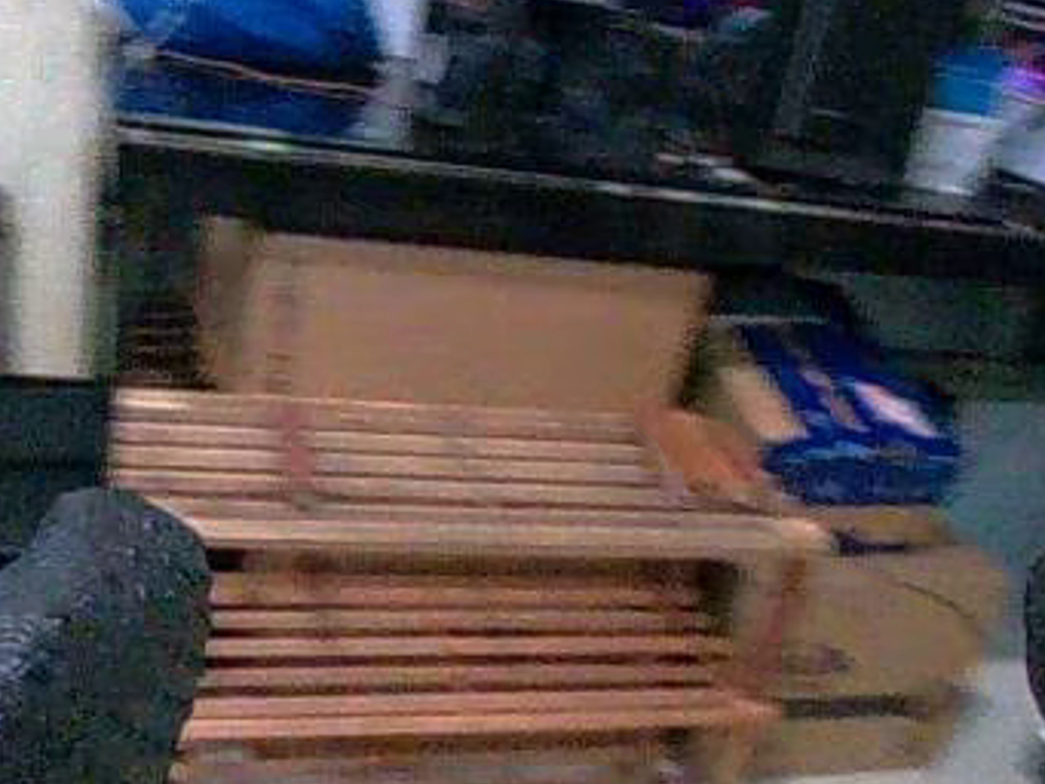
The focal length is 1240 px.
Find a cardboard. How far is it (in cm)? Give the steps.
Pixel: (347, 320)
Endpoints: (220, 308), (690, 351)
Apparent span = √((690 - 220)² + (351 - 308)²) = 472 px
True span ≈ 45.0 cm
Depth = focal length × true span / apparent span = 1240 × 45.0 / 472 = 118.2 cm
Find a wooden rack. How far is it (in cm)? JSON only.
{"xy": [470, 678], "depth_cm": 108.6}
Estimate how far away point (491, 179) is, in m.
1.083
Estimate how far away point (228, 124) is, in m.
1.050
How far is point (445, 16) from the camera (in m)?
1.143
